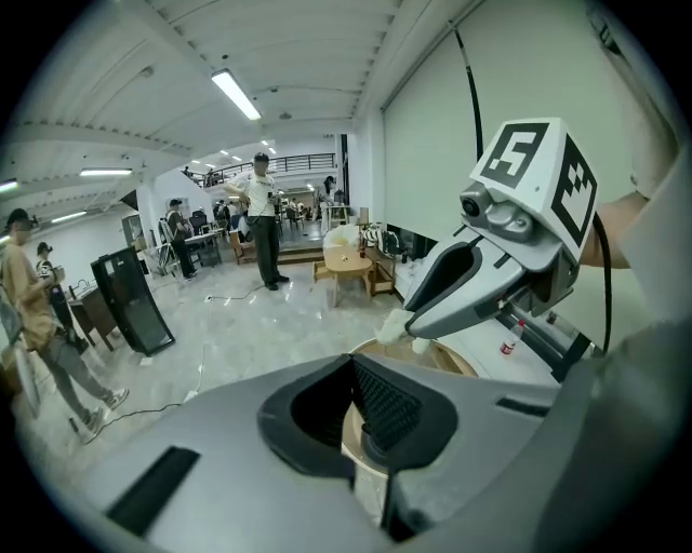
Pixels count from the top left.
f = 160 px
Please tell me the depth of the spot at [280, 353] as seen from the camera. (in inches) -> 48 in
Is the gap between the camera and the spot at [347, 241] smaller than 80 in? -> no
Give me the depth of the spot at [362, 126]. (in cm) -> 233 cm
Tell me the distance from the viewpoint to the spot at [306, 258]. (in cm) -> 331 cm
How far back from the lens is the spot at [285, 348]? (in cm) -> 128 cm
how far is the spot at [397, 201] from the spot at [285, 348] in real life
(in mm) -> 2195 mm
